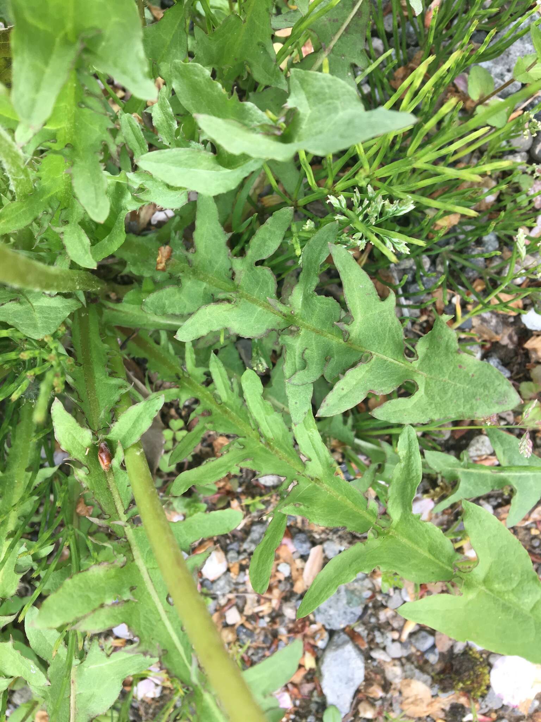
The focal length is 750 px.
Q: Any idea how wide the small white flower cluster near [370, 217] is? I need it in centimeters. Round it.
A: 3
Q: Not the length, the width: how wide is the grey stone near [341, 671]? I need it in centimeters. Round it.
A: 2
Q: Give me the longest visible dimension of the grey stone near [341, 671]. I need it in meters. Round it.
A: 0.04
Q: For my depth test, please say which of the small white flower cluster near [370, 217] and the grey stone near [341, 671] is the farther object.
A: grey stone
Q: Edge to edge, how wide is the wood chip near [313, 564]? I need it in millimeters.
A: 7
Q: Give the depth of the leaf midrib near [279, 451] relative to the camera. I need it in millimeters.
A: 278
